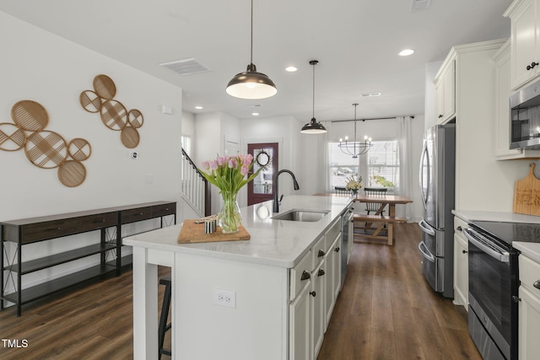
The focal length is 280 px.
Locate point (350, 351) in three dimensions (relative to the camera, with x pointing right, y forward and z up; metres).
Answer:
(0.58, 2.04, -1.24)

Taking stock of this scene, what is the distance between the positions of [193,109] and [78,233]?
408cm

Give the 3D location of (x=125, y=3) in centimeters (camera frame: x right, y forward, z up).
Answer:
(-133, 260, 162)

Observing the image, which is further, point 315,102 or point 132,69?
point 315,102

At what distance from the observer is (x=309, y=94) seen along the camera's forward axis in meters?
5.50

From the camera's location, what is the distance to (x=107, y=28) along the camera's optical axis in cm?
303

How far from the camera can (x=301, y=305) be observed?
4.79ft

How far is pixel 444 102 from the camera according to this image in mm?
3133

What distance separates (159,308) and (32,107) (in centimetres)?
247

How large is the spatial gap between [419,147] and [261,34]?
5.82m

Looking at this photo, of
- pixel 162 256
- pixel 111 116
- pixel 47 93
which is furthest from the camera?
pixel 111 116

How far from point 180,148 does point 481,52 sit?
433 cm

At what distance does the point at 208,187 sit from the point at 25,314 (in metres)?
4.35

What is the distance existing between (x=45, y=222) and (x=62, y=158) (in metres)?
0.84

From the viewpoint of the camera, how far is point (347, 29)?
3.03 m

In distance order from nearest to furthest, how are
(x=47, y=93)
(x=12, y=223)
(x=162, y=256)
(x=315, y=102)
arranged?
(x=162, y=256), (x=12, y=223), (x=47, y=93), (x=315, y=102)

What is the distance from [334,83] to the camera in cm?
479

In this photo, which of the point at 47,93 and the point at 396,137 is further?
the point at 396,137

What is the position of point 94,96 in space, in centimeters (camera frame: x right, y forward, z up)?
(-222, 359, 106)

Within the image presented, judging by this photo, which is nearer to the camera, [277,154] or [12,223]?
[12,223]

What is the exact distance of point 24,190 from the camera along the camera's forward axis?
2928 millimetres

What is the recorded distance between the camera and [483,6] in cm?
258

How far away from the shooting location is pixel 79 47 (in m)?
3.41
